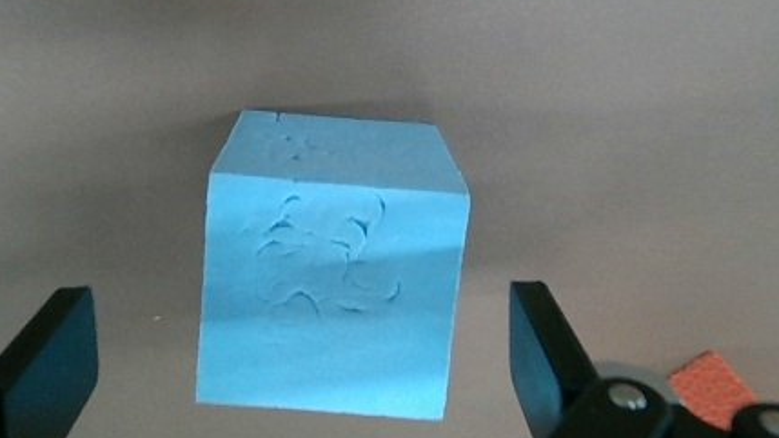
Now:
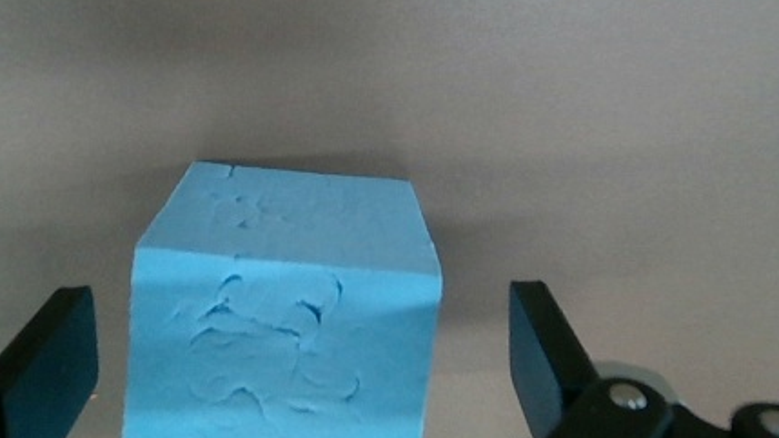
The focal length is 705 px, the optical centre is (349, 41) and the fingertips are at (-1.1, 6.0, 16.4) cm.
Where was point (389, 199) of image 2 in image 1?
[419, 138]
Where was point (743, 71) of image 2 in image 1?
[733, 24]
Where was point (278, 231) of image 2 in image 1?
[327, 162]
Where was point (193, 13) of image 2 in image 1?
out of view
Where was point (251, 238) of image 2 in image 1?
[305, 167]
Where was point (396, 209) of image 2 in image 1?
[426, 146]
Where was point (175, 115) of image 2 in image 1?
[226, 70]
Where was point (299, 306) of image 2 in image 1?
[349, 221]
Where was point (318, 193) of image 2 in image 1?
[356, 134]
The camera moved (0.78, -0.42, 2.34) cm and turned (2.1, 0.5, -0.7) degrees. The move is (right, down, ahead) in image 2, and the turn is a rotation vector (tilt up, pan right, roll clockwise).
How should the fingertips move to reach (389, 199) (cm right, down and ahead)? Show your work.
Match in image 1: (419, 138)
Lens distortion: small
Without the rotation = (419, 138) rotated by (-2.1, -0.5, 0.7) degrees = (412, 165)
Disparity in y = 165 − 199 = -34 px
Pixels from centre = 165 − 41 = 124 px
Depth = (focal length × move down − pixels from centre × move ahead) / disparity = (705 × (-0.42) − 124 × 2.34) / (-34) = (-296.1 − 290.16) / (-34) = -586.26 / (-34) = 17.2 cm
Right of the camera = (x − centre x) × depth / focal length = (389 − 349) × 17.2 / 705 = 1.0 cm
Down from the camera = (y − centre y) × depth / focal length = (199 − 41) × 17.2 / 705 = 3.9 cm
Offset = (right, down, depth) − fingertips = (1.0, 3.9, 17.2) − (-1.1, 6.0, 16.4) = (2.1, -2.1, 0.8) cm
Between the fingers? no
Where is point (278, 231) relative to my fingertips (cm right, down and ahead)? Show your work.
Match in image 1: (327, 162)
Lens distortion: small
Without the rotation = (327, 162) rotated by (-2.1, -0.5, 0.7) degrees = (319, 189)
Disparity in y = 189 − 231 = -42 px
Pixels from centre = 189 − 41 = 148 px
Depth = (focal length × move down − pixels from centre × move ahead) / disparity = (705 × (-0.42) − 148 × 2.34) / (-42) = (-296.1 − 346.32) / (-42) = -642.42 / (-42) = 15.3 cm
Right of the camera = (x − centre x) × depth / focal length = (278 − 349) × 15.3 / 705 = -1.5 cm
Down from the camera = (y − centre y) × depth / focal length = (231 − 41) × 15.3 / 705 = 4.1 cm
Offset = (right, down, depth) − fingertips = (-1.5, 4.1, 15.3) − (-1.1, 6.0, 16.4) = (-0.4, -1.9, -1.1) cm
Between the fingers? no
